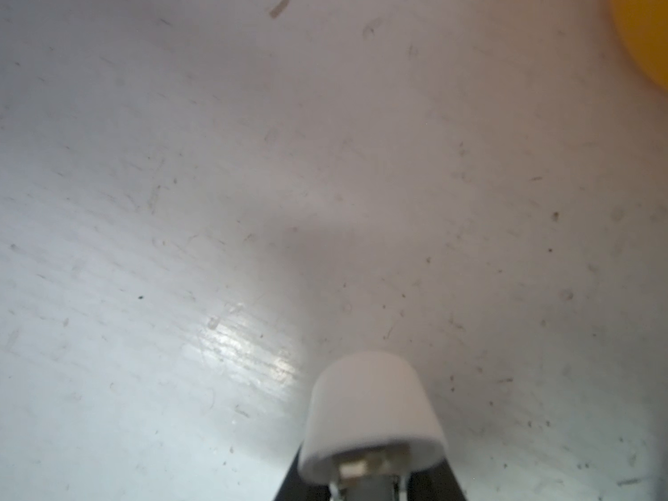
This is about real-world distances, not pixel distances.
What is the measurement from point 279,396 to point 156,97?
0.324 feet

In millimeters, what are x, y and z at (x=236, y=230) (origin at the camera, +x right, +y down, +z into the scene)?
(-31, -6, 102)

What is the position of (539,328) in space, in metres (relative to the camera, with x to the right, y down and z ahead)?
(0.068, 0.024, 0.092)

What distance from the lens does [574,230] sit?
0.088 m

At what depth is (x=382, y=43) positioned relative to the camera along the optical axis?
9.2cm

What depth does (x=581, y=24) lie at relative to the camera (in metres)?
0.083

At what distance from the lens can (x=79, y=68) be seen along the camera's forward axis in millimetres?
104

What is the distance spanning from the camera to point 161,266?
0.106m

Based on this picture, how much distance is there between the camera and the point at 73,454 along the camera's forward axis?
0.379ft

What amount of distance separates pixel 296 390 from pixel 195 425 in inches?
1.44

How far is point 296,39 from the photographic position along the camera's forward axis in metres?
0.095

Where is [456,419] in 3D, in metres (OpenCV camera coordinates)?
(0.042, 0.054, 0.098)

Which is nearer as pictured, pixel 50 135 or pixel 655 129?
pixel 655 129

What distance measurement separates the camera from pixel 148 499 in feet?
0.374

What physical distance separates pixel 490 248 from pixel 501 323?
0.079 ft

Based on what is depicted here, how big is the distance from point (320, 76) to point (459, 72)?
0.043 meters

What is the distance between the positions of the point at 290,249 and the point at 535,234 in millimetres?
79

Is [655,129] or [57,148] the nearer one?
[655,129]

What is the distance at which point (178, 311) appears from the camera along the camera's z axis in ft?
0.350

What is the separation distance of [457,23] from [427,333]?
92mm
